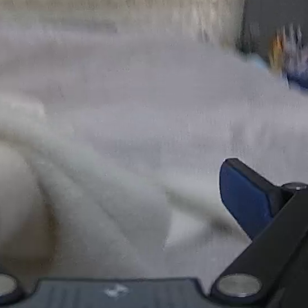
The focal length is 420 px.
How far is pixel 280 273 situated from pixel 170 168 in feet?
1.578

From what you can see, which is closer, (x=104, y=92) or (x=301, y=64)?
(x=104, y=92)

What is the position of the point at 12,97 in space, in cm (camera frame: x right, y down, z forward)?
(-25.0, -9.5, 70.4)

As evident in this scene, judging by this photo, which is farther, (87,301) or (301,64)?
(301,64)

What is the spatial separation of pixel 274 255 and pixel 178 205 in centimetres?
39.5

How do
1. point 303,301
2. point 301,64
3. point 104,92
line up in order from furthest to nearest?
point 301,64, point 104,92, point 303,301

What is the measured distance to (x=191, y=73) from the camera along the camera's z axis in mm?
851

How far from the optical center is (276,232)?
79mm

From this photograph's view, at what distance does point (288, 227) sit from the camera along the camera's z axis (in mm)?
81

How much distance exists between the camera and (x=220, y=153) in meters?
0.603

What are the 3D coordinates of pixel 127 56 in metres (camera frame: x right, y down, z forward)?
(-0.054, -0.197, 0.830)

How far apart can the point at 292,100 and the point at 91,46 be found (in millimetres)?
423

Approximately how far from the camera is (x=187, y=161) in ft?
1.880

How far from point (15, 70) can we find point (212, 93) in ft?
1.264

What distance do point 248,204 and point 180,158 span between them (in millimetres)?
466

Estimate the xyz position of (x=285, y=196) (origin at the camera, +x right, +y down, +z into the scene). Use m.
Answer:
(0.033, 0.012, 0.102)

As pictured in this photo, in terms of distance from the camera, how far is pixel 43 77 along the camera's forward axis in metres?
0.746

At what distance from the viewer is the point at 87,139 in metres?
0.610

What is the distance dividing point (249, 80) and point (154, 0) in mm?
435

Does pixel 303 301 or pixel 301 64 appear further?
pixel 301 64

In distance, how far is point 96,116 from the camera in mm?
695

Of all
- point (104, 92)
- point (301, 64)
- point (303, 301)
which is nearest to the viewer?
point (303, 301)

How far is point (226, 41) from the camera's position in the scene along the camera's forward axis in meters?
1.287
